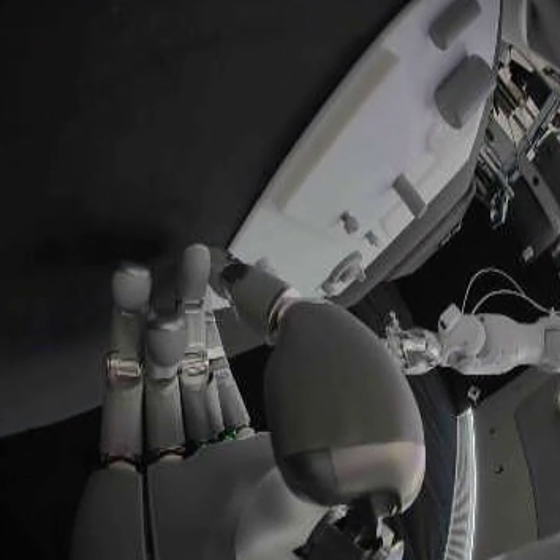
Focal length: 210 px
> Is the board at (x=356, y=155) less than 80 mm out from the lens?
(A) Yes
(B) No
B
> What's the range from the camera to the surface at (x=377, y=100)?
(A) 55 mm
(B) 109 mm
B
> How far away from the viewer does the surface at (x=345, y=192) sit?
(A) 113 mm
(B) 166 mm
B
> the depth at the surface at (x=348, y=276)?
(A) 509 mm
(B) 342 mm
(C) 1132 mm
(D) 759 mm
B
